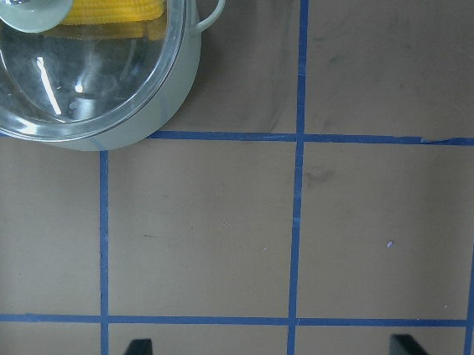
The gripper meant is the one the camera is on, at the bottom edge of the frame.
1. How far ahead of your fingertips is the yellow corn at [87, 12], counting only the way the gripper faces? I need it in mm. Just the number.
246
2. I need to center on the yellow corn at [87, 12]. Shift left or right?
left
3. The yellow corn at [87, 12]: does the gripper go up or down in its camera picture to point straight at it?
up
